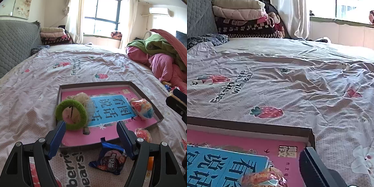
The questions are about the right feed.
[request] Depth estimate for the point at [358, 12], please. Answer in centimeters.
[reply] The camera is 314.7 cm from the point at [358, 12].
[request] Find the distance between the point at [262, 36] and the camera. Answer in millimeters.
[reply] Roughly 1919 mm.
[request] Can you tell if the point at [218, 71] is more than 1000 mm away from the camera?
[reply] No.
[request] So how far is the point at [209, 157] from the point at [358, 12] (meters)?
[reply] roughly 3.569 m
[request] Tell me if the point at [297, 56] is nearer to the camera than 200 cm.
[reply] Yes.
